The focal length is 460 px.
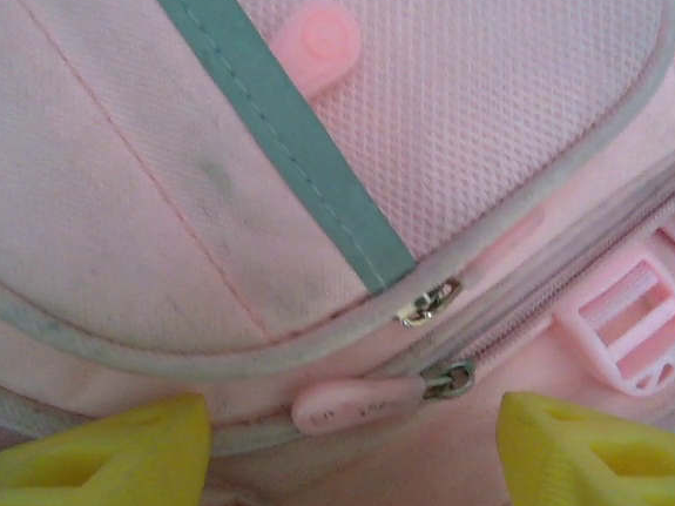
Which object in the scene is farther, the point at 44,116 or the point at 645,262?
the point at 645,262

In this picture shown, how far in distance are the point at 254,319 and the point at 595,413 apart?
6.2 cm

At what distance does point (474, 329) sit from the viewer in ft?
0.35

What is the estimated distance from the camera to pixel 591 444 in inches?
2.74

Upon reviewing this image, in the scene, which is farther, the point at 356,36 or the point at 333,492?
the point at 333,492

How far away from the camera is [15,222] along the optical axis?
7.7 centimetres

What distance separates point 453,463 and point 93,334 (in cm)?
9.1

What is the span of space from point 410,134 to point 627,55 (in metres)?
0.05

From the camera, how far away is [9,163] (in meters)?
0.08

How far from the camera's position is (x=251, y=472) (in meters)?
0.11

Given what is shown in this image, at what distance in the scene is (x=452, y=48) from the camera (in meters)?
0.09

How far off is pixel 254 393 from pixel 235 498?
0.03 metres

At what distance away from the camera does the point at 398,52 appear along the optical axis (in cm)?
8.4

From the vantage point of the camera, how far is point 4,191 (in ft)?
0.25

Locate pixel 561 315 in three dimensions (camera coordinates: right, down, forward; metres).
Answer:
(0.054, 0.015, 0.111)

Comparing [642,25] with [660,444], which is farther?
[642,25]

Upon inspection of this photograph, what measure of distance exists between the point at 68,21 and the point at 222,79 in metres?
0.03

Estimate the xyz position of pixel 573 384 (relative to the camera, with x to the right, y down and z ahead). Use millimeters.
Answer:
(63, 35, 121)

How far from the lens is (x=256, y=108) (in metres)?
0.08

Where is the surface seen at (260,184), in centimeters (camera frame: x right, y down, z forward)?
(-1.4, -1.2, 8.2)

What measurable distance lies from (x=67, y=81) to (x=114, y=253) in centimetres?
3.0
